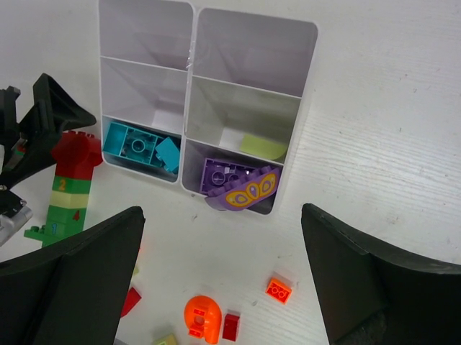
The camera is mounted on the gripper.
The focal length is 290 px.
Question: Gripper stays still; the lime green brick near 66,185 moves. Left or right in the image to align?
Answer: right

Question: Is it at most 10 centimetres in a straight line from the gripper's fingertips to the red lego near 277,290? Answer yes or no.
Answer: no

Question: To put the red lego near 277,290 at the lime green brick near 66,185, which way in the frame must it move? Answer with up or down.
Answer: up

